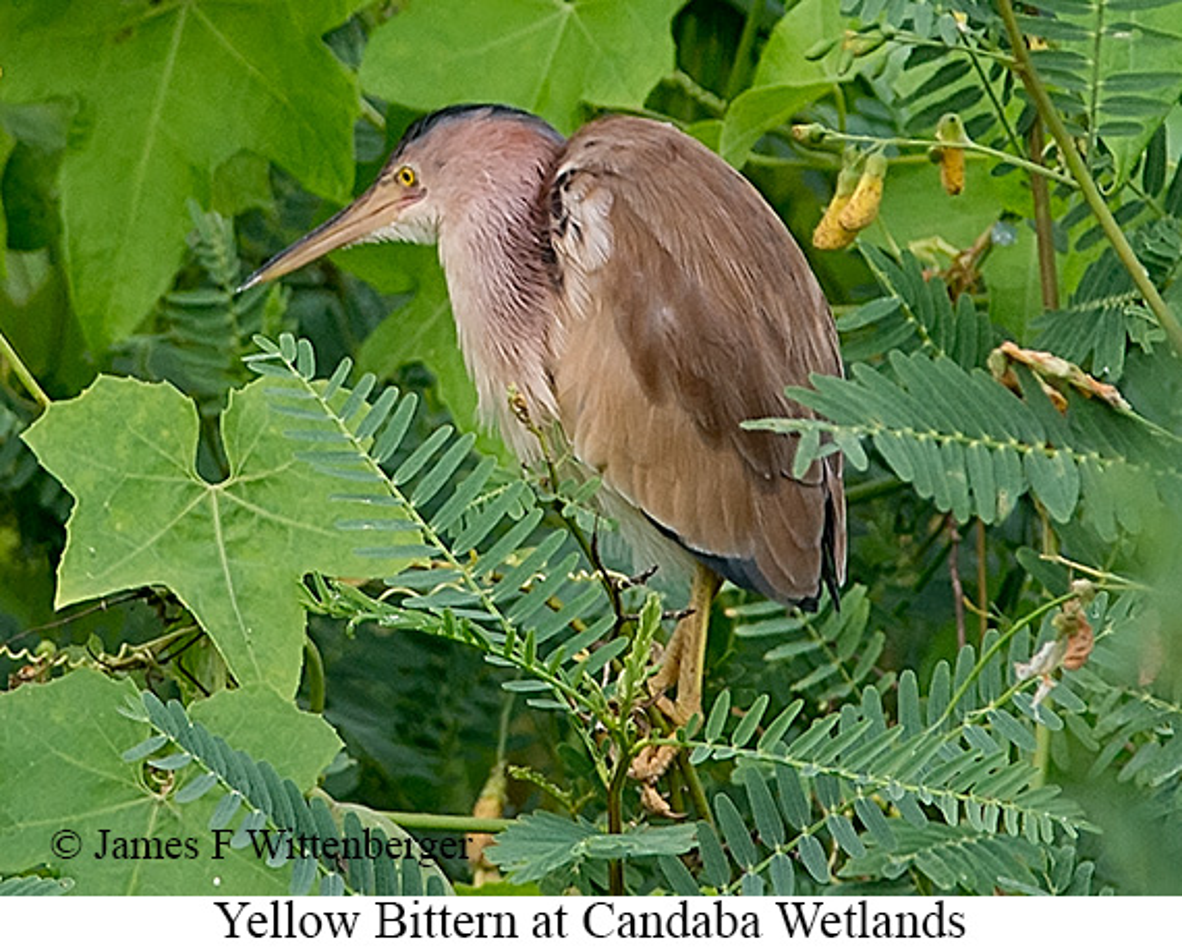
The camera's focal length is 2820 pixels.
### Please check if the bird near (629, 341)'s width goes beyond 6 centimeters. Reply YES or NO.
YES.

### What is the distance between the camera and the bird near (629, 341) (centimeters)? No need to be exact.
Around 79 centimeters.

